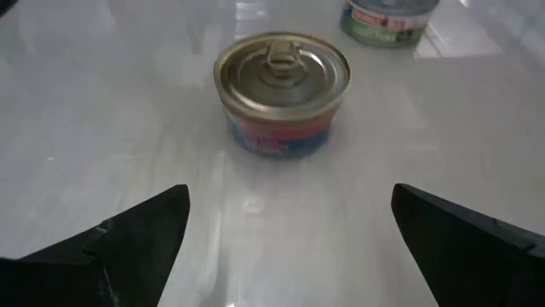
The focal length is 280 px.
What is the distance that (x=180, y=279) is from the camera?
14.9 centimetres

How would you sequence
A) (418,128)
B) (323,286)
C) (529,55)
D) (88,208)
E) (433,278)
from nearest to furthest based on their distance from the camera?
(433,278), (323,286), (88,208), (418,128), (529,55)

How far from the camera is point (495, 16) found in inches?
12.26

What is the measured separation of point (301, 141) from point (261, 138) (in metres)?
0.026

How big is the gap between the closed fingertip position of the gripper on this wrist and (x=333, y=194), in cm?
7.6

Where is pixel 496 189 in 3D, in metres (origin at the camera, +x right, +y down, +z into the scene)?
(0.147, 0.024, 0.181)

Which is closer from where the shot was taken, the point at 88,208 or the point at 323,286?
the point at 323,286

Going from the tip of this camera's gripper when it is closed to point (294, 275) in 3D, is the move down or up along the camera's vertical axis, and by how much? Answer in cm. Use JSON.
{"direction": "down", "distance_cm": 4.7}

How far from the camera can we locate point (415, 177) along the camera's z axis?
7.34 inches

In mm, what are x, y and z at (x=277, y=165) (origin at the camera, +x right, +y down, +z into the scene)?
(3, 8, 192)

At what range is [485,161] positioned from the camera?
0.194 meters

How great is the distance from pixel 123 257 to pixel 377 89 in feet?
0.746

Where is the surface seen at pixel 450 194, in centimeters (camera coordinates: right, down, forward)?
(11.6, 2.6, 17.9)

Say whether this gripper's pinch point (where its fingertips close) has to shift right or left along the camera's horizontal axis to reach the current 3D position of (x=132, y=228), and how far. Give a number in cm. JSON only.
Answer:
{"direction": "left", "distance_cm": 4.6}

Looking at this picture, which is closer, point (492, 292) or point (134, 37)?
point (492, 292)

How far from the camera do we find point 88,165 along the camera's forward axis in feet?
0.628

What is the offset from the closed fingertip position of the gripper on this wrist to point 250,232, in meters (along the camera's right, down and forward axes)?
(-0.024, 0.028, 0.055)

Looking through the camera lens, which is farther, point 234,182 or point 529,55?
point 529,55

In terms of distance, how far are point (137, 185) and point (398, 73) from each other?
0.234m

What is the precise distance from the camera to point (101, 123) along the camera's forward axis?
0.706 feet

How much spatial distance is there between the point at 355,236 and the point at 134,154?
0.159m

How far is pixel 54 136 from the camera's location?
0.207 meters

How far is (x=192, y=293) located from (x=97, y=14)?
12.80 inches

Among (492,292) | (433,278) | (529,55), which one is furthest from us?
(529,55)

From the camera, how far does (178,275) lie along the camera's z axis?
0.492 feet

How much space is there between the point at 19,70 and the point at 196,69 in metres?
0.163

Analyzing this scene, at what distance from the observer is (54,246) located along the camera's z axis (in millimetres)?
61
